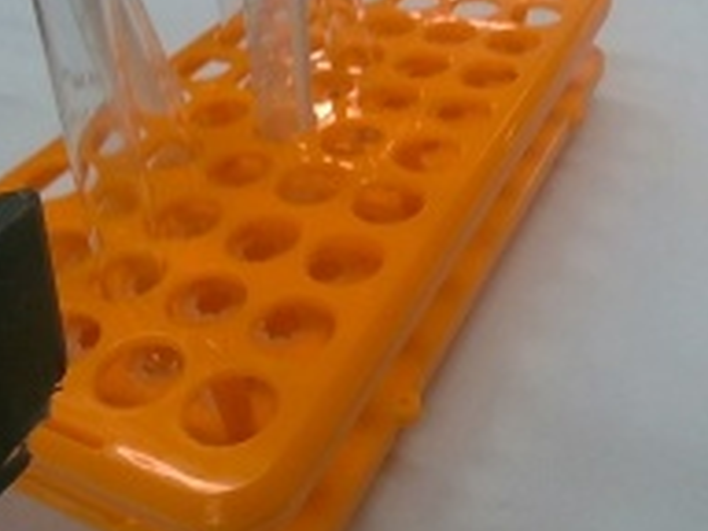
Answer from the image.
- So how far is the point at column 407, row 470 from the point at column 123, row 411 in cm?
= 7.4
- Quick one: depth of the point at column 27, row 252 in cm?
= 8.2
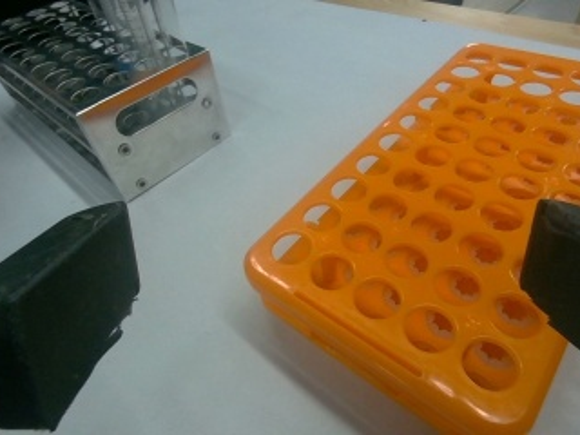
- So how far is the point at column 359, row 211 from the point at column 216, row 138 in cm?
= 17.4
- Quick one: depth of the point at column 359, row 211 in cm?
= 18.7
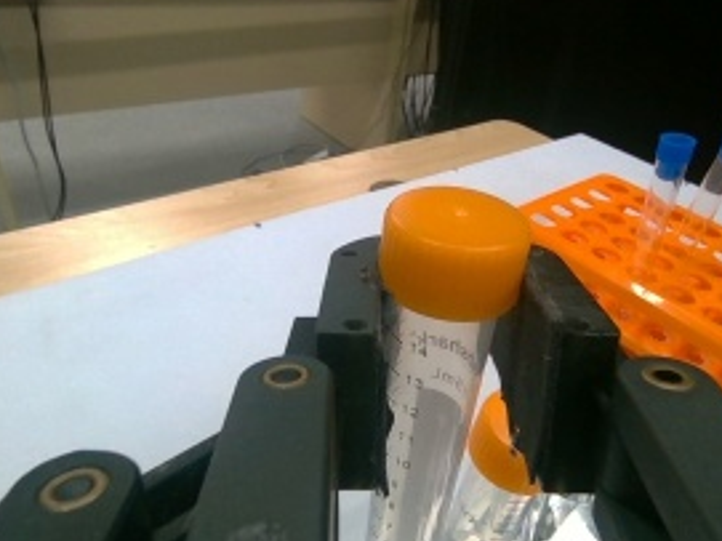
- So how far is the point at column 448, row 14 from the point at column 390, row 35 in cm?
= 42.6
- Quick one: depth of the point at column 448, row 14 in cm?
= 141.5
